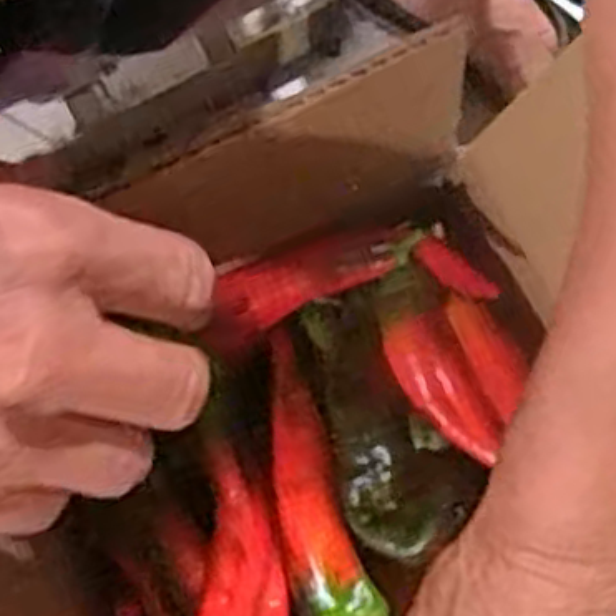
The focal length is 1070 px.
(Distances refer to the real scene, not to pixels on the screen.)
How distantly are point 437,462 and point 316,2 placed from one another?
0.445m

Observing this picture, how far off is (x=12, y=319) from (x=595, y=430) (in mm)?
143

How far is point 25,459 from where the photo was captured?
0.759 feet

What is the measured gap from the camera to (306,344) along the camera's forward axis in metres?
0.378

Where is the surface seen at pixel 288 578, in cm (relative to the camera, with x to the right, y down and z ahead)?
(-0.6, 8.5, 34.0)

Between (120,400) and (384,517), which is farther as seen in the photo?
(384,517)

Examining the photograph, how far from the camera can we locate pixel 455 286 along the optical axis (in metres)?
0.355

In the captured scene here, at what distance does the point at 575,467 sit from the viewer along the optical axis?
273 mm

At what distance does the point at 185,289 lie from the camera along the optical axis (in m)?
0.256

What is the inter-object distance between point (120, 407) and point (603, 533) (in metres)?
0.129

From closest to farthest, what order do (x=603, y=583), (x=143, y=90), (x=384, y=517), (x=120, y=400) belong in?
(x=120, y=400), (x=603, y=583), (x=384, y=517), (x=143, y=90)

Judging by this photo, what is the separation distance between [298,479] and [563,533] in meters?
0.094

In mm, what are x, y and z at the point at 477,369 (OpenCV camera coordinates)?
(56, 20, 347)

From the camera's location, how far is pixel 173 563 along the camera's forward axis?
348 millimetres

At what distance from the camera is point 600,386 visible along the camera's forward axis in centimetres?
26.3

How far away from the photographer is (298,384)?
357 millimetres

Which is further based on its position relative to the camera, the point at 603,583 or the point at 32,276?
the point at 603,583

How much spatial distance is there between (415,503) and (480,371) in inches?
1.89

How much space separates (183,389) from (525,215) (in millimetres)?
146

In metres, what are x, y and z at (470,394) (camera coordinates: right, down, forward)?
(0.053, 0.028, 0.344)

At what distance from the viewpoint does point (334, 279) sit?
0.369 meters

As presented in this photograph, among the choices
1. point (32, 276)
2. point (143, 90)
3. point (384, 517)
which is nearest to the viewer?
point (32, 276)

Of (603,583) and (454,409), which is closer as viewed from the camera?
(603,583)
